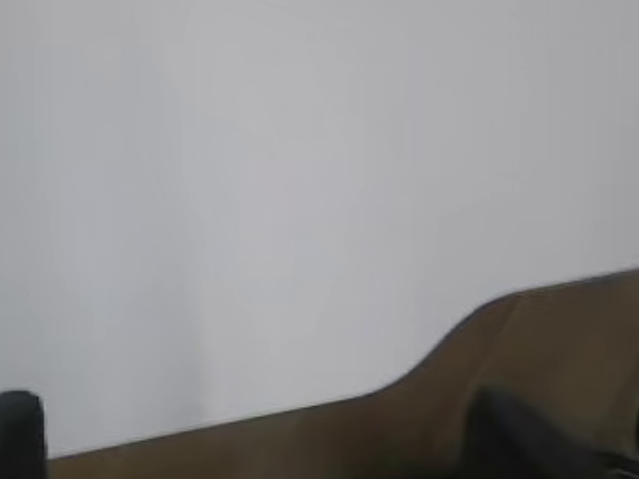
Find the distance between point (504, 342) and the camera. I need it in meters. 1.113 m
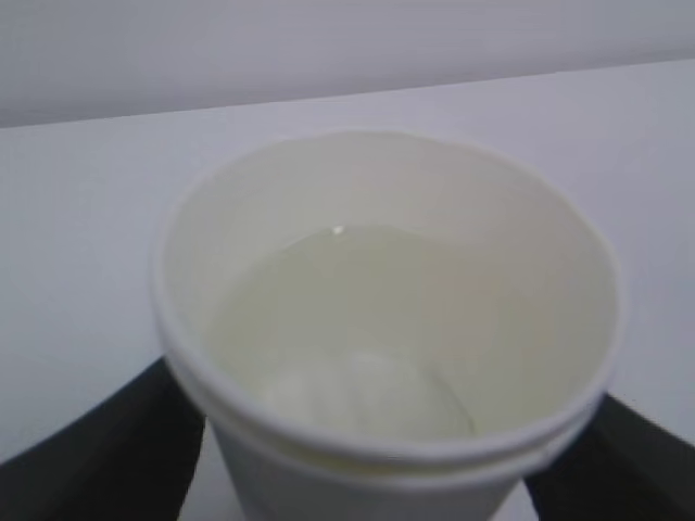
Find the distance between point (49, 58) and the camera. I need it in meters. 0.306 m
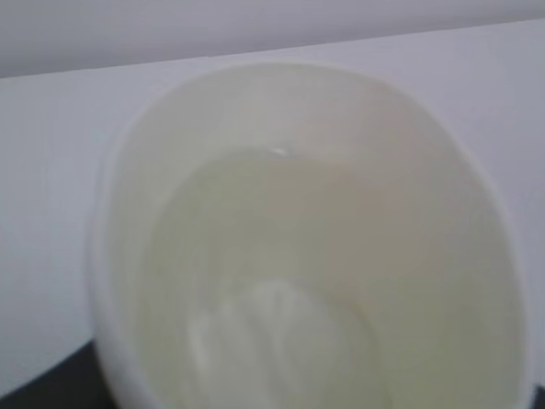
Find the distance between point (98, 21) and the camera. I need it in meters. 0.305 m
